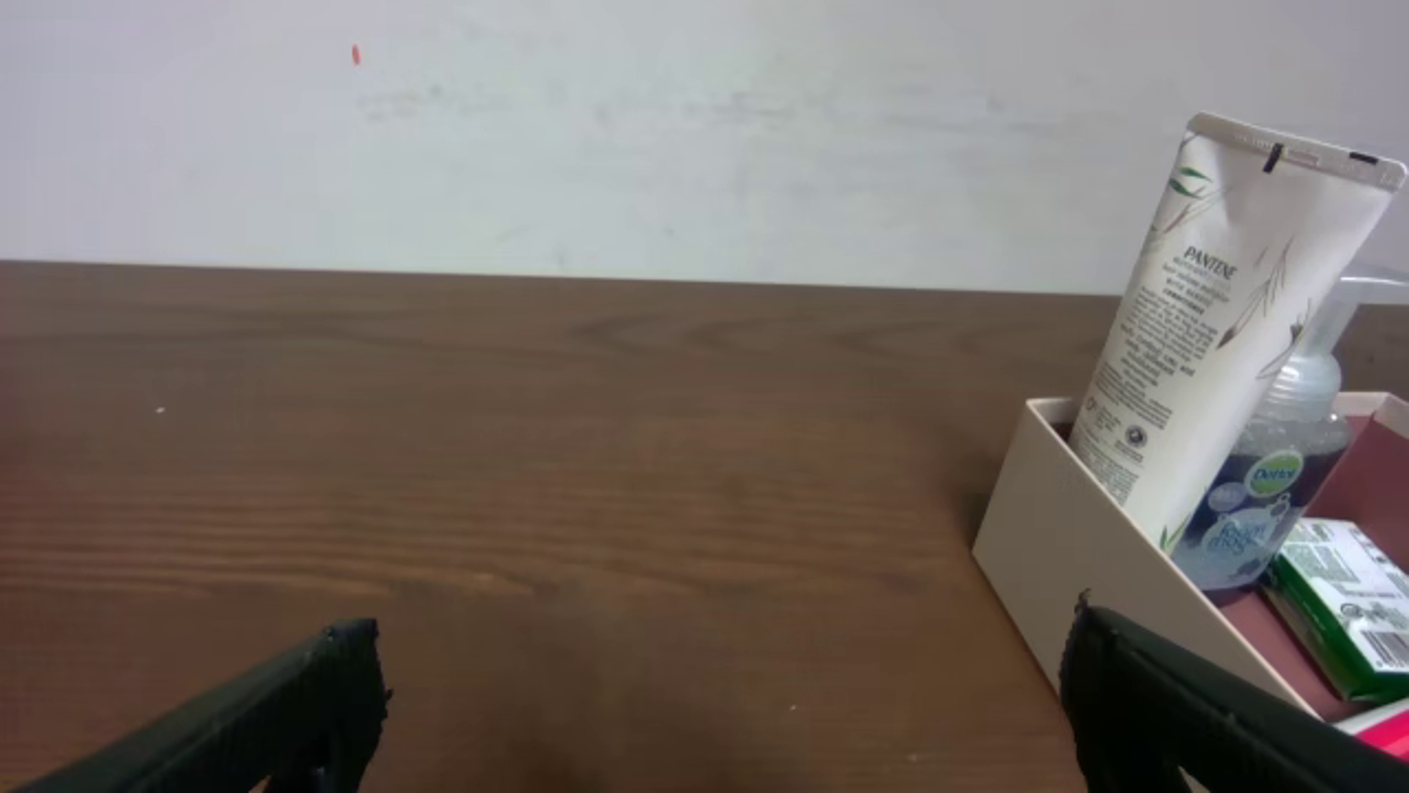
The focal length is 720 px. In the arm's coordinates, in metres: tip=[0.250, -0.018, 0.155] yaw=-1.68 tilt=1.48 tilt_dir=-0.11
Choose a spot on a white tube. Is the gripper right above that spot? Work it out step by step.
White tube: at (1273, 201)
Going straight down, the gripper lands: below the image
Error right in the image ≈ 0.168 m
Error up in the image ≈ 0.152 m
Image right, in the arm's axes = (cos(yaw), sin(yaw)) = (cos(-1.68), sin(-1.68)) = (-0.109, -0.994)
Image up, in the arm's axes = (-sin(yaw), cos(yaw)) = (0.994, -0.109)
Move = error right × image right + error up × image up = 0.168 × (-0.109, -0.994) + 0.152 × (0.994, -0.109) = (0.133, -0.184) m
New position = tip + move = (0.250, -0.018) + (0.133, -0.184) = (0.383, -0.202) m
Distance to move = √(0.133² + (-0.184)²) = 0.227 m
Lined up (within 0.02 m)? 0.227 ≥ 0.02, so no
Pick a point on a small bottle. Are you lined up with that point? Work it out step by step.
Small bottle: at (1293, 439)
Going straight down, the gripper lands: below the image
Error right in the image ≈ 0.234 m
Error up in the image ≈ 0.167 m
Image right, in the arm's axes = (cos(yaw), sin(yaw)) = (cos(-1.68), sin(-1.68)) = (-0.109, -0.994)
Image up, in the arm's axes = (-sin(yaw), cos(yaw)) = (0.994, -0.109)
Move = error right × image right + error up × image up = 0.234 × (-0.109, -0.994) + 0.167 × (0.994, -0.109) = (0.140, -0.251) m
New position = tip + move = (0.250, -0.018) + (0.140, -0.251) = (0.390, -0.269) m
Distance to move = √(0.140² + (-0.251)²) = 0.287 m
Lined up (within 0.02 m)? 0.287 ≥ 0.02, so no
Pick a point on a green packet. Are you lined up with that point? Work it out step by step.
Green packet: at (1333, 582)
Going straight down, the gripper lands: below the image
Error right in the image ≈ 0.287 m
Error up in the image ≈ 0.162 m
Image right, in the arm's axes = (cos(yaw), sin(yaw)) = (cos(-1.68), sin(-1.68)) = (-0.109, -0.994)
Image up, in the arm's axes = (-sin(yaw), cos(yaw)) = (0.994, -0.109)
Move = error right × image right + error up × image up = 0.287 × (-0.109, -0.994) + 0.162 × (0.994, -0.109) = (0.130, -0.303) m
New position = tip + move = (0.250, -0.018) + (0.130, -0.303) = (0.380, -0.321) m
Distance to move = √(0.130² + (-0.303)²) = 0.330 m
Lined up (within 0.02 m)? 0.330 ≥ 0.02, so no
